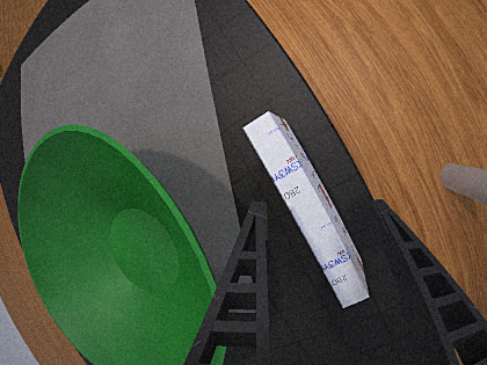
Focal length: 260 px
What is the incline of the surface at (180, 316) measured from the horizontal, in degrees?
42
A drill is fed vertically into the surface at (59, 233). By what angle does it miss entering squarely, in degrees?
45
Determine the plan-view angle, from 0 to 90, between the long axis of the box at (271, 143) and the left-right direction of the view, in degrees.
59
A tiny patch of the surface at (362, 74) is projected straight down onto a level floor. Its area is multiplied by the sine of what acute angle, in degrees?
90
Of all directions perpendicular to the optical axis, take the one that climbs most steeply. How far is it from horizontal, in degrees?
20
